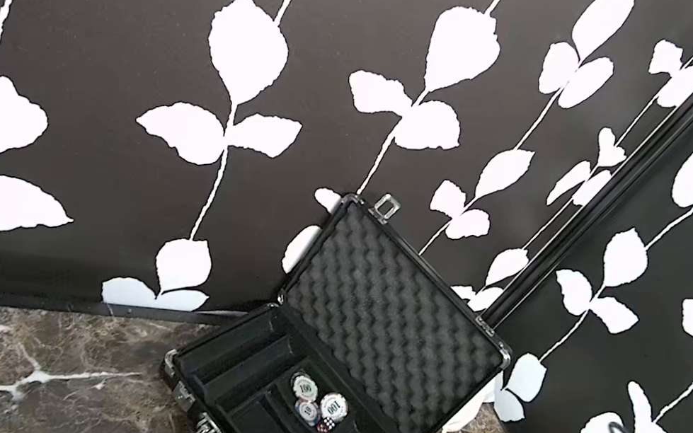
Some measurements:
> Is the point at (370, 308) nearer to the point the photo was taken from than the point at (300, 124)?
No
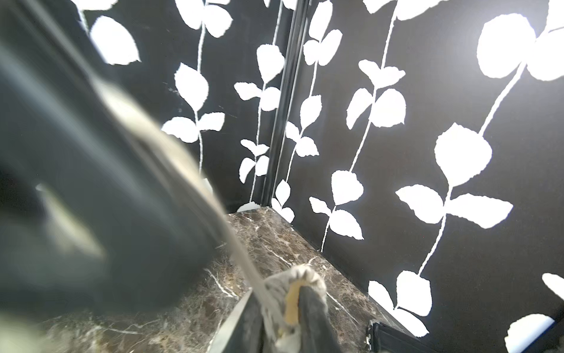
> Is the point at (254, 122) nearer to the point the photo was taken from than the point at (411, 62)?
No
